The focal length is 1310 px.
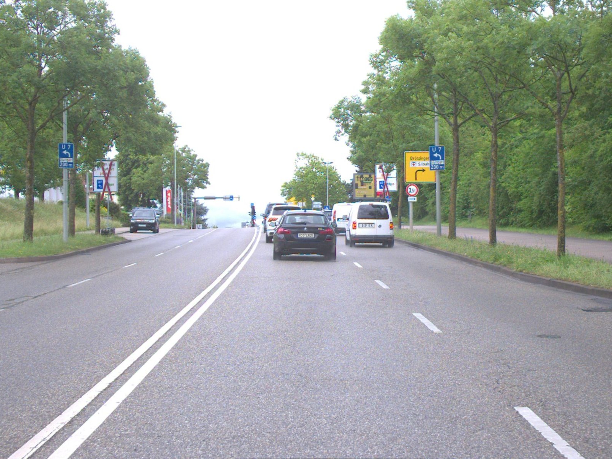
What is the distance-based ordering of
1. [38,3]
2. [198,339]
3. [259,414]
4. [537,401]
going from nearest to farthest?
[259,414], [537,401], [198,339], [38,3]

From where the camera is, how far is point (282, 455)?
818 centimetres

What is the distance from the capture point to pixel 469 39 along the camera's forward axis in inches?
1236

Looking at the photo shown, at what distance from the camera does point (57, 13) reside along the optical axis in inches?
1924

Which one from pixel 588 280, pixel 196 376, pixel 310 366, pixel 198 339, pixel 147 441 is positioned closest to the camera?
pixel 147 441

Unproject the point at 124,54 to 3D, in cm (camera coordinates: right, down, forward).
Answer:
(-661, -634, 4790)

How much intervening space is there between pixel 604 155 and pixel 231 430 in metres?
44.1

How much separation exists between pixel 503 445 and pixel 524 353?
556 cm

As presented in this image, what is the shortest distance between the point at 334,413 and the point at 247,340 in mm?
5300

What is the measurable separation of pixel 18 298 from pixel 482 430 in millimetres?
16101

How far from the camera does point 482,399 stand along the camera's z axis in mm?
10624

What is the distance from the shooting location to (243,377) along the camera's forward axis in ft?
39.2

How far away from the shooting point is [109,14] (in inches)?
1866

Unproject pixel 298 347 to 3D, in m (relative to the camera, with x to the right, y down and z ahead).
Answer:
(-0.08, 1.29, 14.38)

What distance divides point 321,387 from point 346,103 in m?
67.8

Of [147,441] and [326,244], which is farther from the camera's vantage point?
[326,244]

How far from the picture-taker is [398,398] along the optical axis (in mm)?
10557

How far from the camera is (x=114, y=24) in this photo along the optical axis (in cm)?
4793

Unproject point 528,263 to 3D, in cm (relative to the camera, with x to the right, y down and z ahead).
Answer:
(530, 81, 3118)

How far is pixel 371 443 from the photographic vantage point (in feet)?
28.3

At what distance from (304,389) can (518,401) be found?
1.78 m

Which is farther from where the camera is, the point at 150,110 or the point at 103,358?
the point at 150,110
